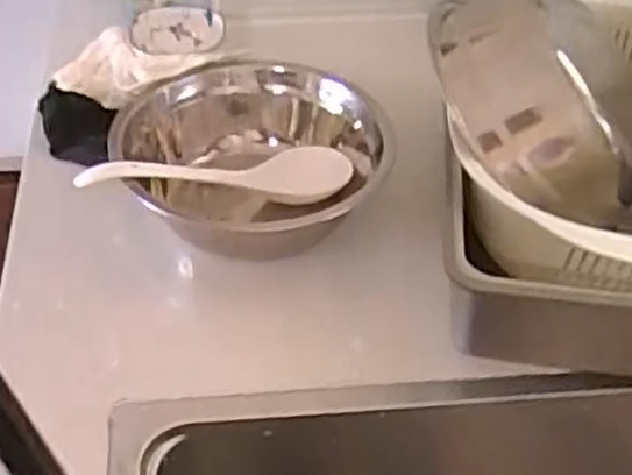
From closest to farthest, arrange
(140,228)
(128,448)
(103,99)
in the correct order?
1. (128,448)
2. (140,228)
3. (103,99)

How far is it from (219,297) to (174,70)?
0.191 m

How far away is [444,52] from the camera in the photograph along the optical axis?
0.578 m

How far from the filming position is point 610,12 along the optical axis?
2.248ft

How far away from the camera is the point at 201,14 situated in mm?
819

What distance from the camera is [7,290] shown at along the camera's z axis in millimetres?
618

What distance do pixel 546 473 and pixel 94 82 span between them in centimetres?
49.7

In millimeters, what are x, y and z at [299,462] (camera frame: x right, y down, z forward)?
(-11, 156, 581)

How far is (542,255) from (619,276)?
47mm

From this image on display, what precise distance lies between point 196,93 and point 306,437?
0.295m

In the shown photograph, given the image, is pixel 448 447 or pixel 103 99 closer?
pixel 448 447

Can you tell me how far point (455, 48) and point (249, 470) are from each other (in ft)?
1.046

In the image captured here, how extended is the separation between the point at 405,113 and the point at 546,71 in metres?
0.369

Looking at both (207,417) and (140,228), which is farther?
(140,228)

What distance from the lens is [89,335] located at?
592mm

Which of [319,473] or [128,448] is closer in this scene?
[128,448]

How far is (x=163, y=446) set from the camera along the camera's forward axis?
0.531m

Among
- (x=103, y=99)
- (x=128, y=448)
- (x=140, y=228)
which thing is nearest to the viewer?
(x=128, y=448)

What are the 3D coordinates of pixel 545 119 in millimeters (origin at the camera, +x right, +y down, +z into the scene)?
(150, -77, 566)

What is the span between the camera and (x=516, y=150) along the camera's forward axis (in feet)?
1.878

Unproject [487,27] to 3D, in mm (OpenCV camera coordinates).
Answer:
(113, -139, 574)

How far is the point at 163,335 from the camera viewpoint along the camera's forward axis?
0.594 m

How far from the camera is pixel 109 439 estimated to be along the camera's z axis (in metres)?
0.539
